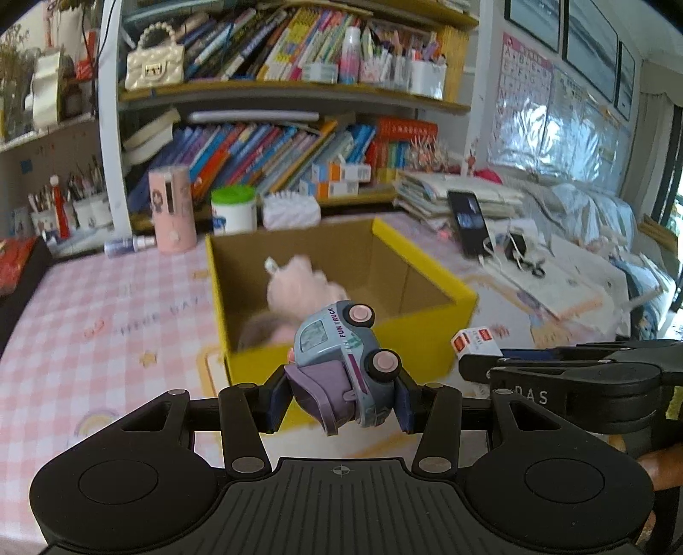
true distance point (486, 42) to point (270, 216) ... 82.7 cm
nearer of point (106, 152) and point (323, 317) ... point (323, 317)
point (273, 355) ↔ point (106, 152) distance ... 58.5 cm
